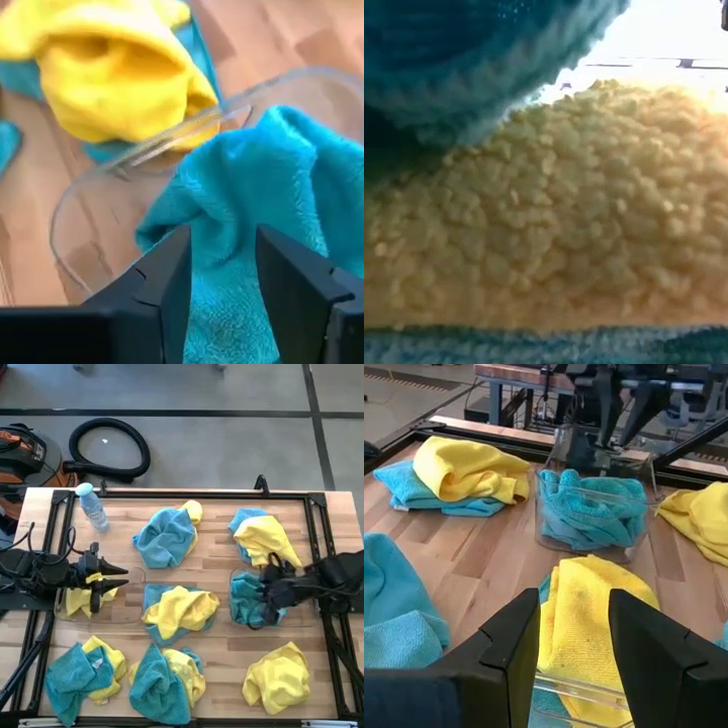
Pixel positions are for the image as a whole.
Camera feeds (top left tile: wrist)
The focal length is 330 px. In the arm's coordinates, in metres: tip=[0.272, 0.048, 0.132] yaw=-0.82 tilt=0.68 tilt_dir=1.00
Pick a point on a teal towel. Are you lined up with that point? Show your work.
Teal towel: pixel (273, 192)
Spot straight below the gripper: (242, 256)
Error right in the picture ≈ 0.018 m
Error up in the picture ≈ 0.030 m
Picture right, in the arm's axes = (cos(yaw), sin(yaw)) = (cos(-0.82), sin(-0.82)) = (0.682, -0.731)
Picture up, in the arm's axes = (-sin(yaw), cos(yaw)) = (0.731, 0.682)
Move = error right × picture right + error up × picture up = 0.018 × (0.682, -0.731) + 0.030 × (0.731, 0.682) = (0.034, 0.007) m
Goal = tip + move = (0.272, 0.048) + (0.034, 0.007) = (0.306, 0.055) m
Length of the move = √(0.034² + 0.007²) = 0.035 m
Lined up (within 0.02 m)? 0.035 ≥ 0.02, so no
